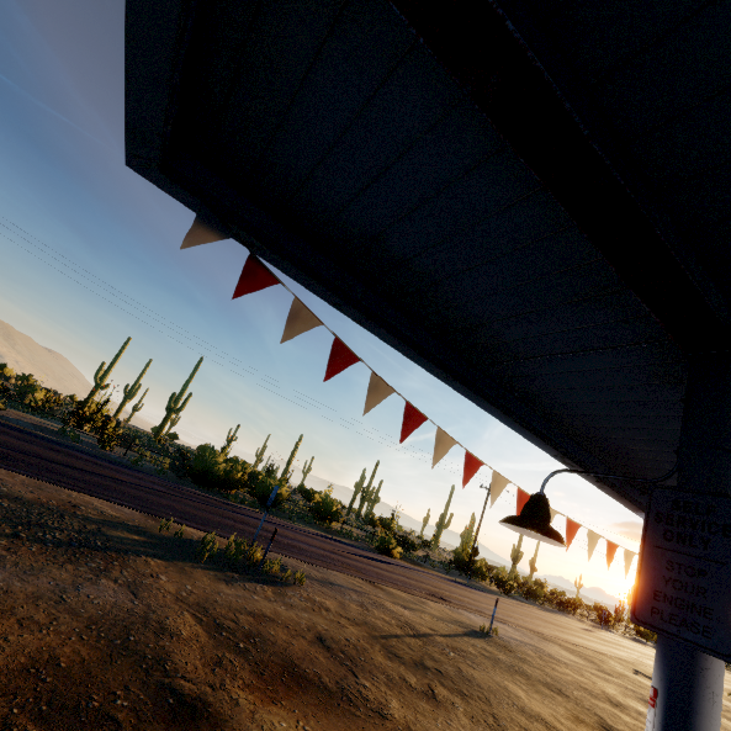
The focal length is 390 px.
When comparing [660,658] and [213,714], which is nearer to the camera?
[660,658]

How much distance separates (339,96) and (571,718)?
454 inches

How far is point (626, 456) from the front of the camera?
5239mm

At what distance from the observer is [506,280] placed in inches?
120

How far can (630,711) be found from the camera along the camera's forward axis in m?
10.3

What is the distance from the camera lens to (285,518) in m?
22.4

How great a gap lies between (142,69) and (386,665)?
825 cm

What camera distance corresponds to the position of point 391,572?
1693cm

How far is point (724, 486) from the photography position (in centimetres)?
220

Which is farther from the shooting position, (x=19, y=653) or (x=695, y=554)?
(x=19, y=653)

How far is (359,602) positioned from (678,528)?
30.8ft

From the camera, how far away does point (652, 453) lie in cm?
482

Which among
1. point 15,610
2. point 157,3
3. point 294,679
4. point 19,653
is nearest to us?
point 157,3

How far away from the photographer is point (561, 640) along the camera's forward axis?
17193mm

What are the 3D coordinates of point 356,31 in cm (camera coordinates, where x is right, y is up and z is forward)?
(-4, 157, 189)

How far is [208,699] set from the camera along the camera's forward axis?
388 centimetres

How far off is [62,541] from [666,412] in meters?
8.45

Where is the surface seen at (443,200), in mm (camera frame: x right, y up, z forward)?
(509, 1076, 2582)

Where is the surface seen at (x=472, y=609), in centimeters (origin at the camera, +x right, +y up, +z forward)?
(433, -982, 1564)

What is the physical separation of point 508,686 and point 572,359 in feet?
27.3

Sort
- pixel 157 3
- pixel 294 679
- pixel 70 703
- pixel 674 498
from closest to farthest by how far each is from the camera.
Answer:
pixel 157 3 < pixel 674 498 < pixel 70 703 < pixel 294 679

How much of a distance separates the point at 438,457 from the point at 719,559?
240 centimetres

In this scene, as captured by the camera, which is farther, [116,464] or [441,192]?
[116,464]
